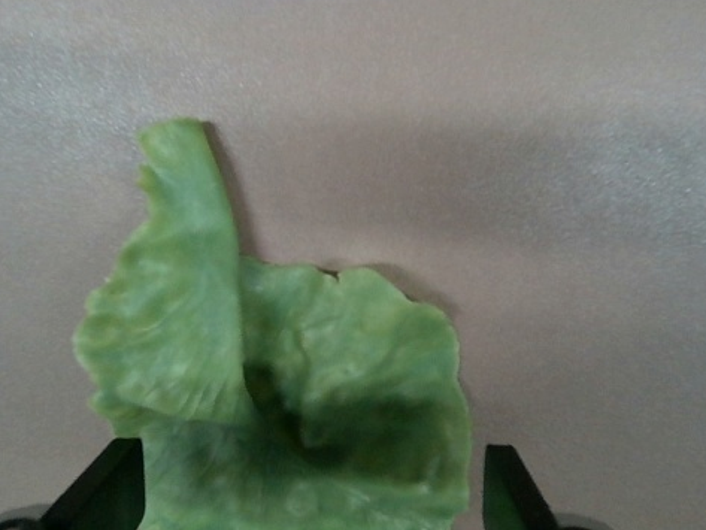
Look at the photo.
> how far away is the crinkled green lettuce at pixel <294, 448> from point <638, 456>
(in centimetres) Just the number.
10.3
> Depth reading at point <638, 456>, in centimetres? Just the number.
17.4
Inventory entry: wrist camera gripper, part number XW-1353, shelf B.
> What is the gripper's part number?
The gripper's part number is XW-1353.
> Now find how far point <457, 302> is from point <627, 373>. (in centimetres) Just the number.
5.5
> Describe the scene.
A green lettuce leaf with wavy edges and a folded-over left side lies on a plain, slightly shiny greyish-brown surface. Two dark gripper fingertips show at the bottom corners, one on each side of the leaf.
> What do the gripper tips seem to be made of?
Black plastic or rubber
> From this vantage point, how far off is the crinkled green lettuce at pixel <294, 448>, in centimetres? Just the number.
16.8
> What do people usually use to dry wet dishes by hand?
A dish towel
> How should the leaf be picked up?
Gently, with a light grip
